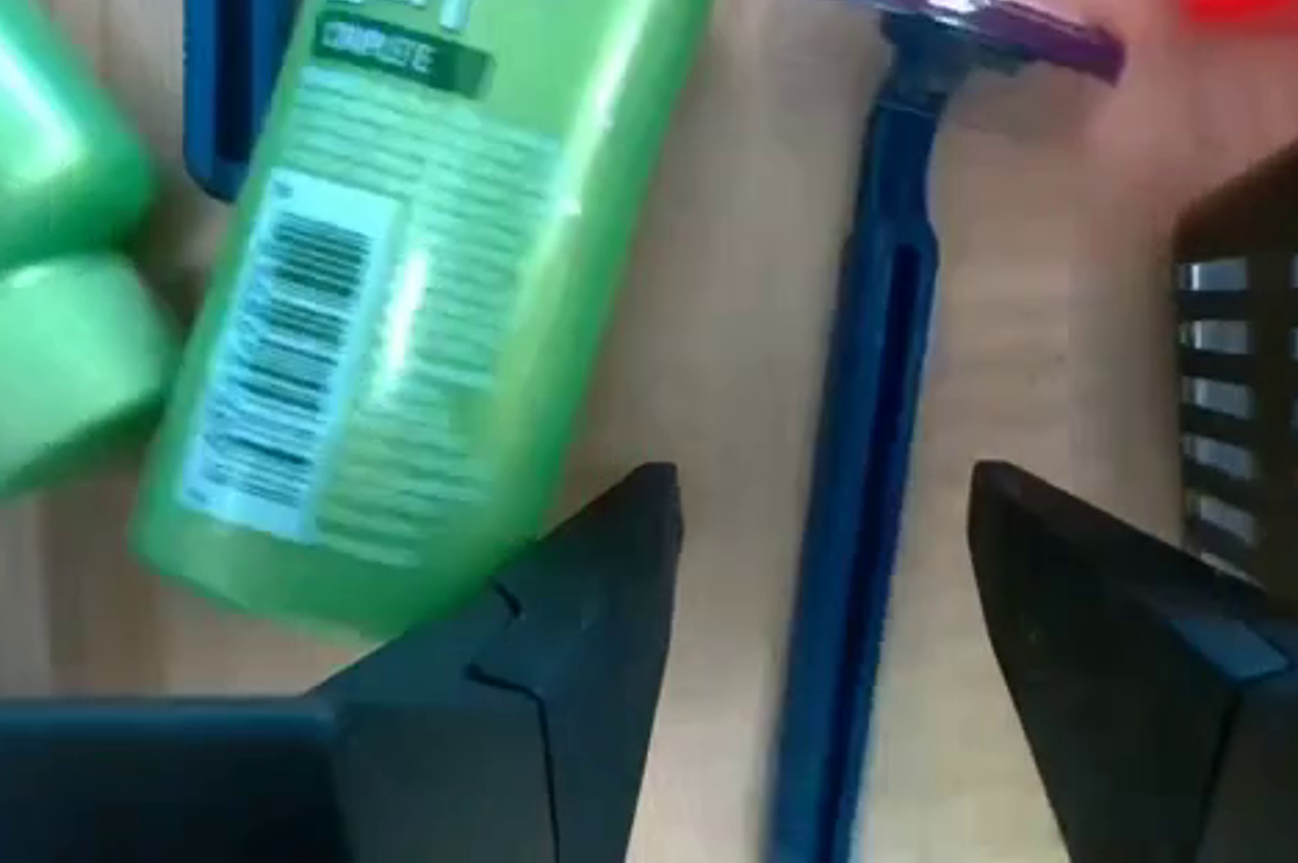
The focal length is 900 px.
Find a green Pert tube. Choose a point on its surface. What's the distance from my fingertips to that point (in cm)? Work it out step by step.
Where the fingertips would meet: at (841, 520), depth ≈ 10.9 cm
Green Pert tube: at (355, 466), depth ≈ 7.2 cm
Forward = object depth - fingertip depth = 7.2 - 10.9 = -3.7 cm
Right of the fingertips ≈ -4.2 cm
Down from the fingertips ≈ -1.1 cm
Distance = √(forward² + right² + down²) = √((-3.7)² + (-4.2)² + (-1.1)²) = 5.7 cm
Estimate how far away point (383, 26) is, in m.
0.07
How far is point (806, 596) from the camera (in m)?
0.10
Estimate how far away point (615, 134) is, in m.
0.07
